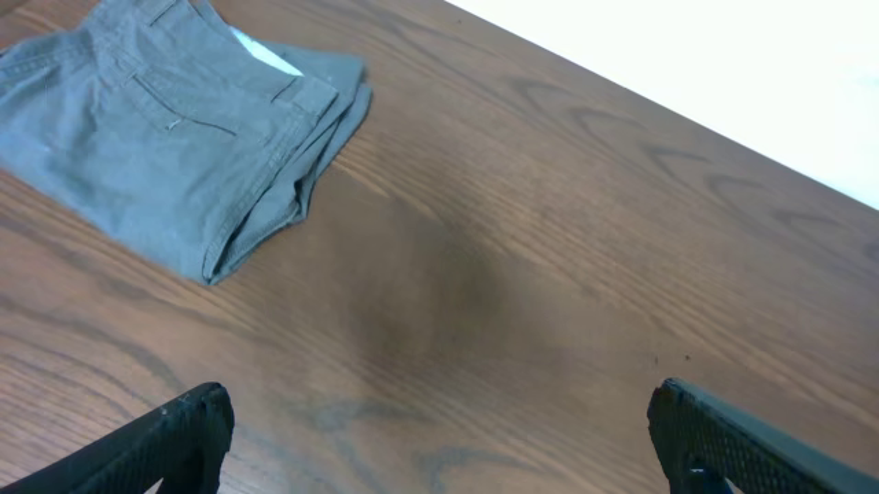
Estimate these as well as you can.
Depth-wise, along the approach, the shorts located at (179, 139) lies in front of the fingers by 34.9 cm.
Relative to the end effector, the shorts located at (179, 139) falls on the left.
